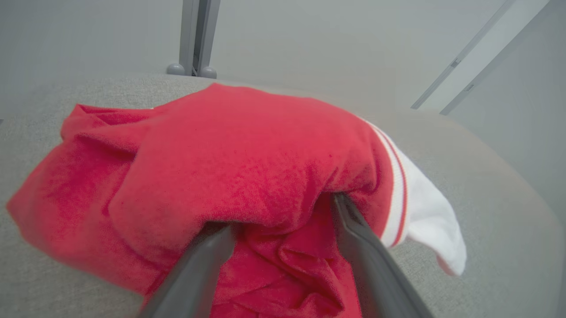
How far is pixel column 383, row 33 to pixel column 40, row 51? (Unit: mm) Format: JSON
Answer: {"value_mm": 806}
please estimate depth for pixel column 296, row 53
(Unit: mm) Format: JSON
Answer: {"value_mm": 613}
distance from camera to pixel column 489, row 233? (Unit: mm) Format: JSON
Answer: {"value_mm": 251}
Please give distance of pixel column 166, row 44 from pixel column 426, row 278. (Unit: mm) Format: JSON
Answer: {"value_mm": 584}
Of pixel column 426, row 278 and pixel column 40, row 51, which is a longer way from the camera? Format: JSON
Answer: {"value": "pixel column 40, row 51"}
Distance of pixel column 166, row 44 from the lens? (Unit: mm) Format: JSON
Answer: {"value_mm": 466}
